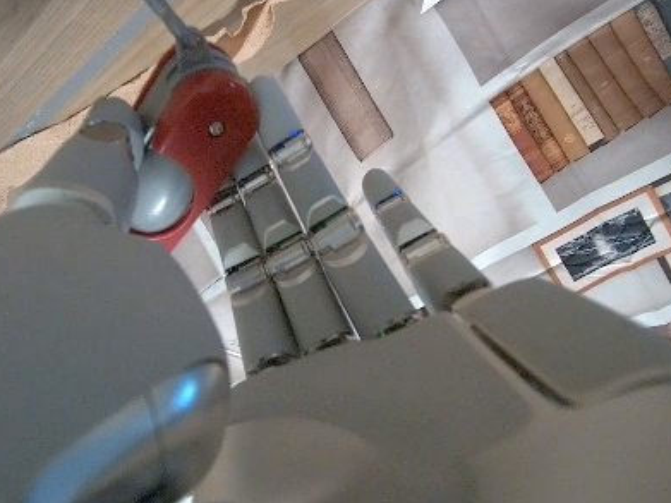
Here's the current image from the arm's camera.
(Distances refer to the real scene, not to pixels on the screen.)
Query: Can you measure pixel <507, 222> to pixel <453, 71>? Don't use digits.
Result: Seventeen centimetres.
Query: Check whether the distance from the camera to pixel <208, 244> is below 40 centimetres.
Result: No.
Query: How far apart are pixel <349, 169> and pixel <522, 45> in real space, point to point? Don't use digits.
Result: Twenty-two centimetres.
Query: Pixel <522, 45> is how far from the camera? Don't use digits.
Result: Forty-six centimetres.
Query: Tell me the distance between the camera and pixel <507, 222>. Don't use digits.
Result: Forty-nine centimetres.
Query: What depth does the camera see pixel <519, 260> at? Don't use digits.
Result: Fifty centimetres.
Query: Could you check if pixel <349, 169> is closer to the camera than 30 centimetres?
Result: No.
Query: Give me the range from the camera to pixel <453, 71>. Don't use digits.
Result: Forty-seven centimetres.
